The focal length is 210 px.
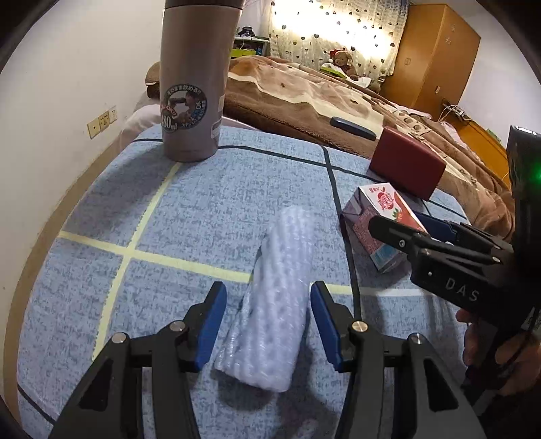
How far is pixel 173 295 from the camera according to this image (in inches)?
4.49

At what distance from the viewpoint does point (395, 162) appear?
22.2 cm

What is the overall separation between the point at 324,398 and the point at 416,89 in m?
2.262

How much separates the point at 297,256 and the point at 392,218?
8.8cm

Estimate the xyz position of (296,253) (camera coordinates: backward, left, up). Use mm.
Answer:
(-127, -18, -12)

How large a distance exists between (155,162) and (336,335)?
21.6cm

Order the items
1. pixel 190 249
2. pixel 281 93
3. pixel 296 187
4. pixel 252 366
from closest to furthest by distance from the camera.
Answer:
pixel 252 366
pixel 190 249
pixel 296 187
pixel 281 93

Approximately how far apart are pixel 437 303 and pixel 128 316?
0.826 feet

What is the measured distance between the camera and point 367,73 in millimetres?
1654

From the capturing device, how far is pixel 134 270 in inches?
4.59

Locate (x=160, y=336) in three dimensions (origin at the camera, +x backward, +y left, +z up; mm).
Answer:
(-65, 41, -40)

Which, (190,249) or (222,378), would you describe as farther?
(190,249)

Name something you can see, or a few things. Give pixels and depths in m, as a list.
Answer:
- tall brown thermos (194, 80): 0.130 m
- dark phone (352, 129): 0.484 m
- carton (365, 226): 0.162 m
- blue checked cloth (189, 209): 0.157 m

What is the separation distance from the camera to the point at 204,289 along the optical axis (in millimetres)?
121

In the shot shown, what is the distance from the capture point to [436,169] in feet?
0.624

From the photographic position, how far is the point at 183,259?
0.130m

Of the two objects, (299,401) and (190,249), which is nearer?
(299,401)

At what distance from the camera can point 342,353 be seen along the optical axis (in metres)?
0.064
